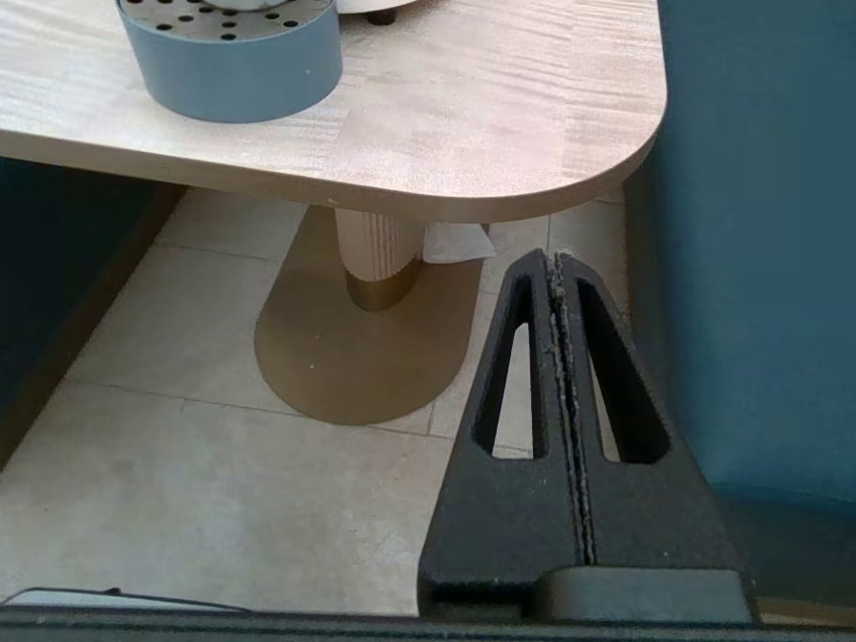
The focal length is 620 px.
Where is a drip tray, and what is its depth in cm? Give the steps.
Pixel: (229, 59)
Endpoints: (129, 38), (338, 38)
Apparent size = 338 - 129 = 209 px
Physical size ≈ 11.1 cm
Distance from the camera = focal length · physical size / apparent size = 620 · 11.1 / 209 = 32.9 cm
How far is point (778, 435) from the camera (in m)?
0.600
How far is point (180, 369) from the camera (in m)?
1.051
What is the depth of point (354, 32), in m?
0.429
